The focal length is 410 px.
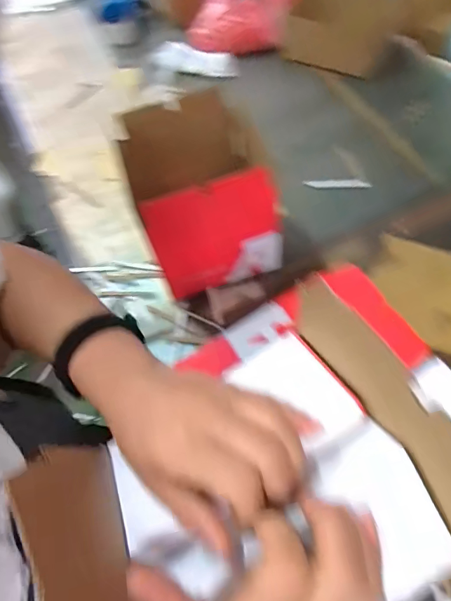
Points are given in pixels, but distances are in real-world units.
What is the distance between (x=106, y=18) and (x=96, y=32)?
7.2 centimetres

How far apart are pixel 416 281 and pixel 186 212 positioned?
35.6 centimetres

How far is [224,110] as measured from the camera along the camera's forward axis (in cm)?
59.1

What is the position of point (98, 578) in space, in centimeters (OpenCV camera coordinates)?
(-6.8, 14.9, 21.9)

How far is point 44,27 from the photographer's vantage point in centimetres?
108.7

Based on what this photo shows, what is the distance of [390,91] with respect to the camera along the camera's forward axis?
0.823 metres

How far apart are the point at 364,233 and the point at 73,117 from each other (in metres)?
0.677

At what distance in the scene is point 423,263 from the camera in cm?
60.7

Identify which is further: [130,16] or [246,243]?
[130,16]

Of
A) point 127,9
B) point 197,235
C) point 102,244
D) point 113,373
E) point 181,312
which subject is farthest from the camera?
point 127,9

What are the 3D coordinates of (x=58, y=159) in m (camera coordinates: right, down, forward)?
(-0.329, -0.279, 0.808)

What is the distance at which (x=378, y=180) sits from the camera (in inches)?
28.19

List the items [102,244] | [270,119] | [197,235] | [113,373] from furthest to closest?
1. [270,119]
2. [102,244]
3. [197,235]
4. [113,373]

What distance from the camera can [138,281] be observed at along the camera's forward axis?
66.3cm

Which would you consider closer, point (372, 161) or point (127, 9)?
point (372, 161)

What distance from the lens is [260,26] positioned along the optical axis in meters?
0.869

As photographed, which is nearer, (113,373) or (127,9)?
(113,373)

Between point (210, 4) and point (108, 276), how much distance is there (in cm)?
65.6

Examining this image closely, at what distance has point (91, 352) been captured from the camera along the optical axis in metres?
0.290

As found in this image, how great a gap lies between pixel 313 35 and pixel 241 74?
0.622ft

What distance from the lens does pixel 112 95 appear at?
35.64 inches

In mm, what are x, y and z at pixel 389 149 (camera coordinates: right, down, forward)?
(286, -264, 716)

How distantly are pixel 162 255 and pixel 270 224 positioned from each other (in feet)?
0.526
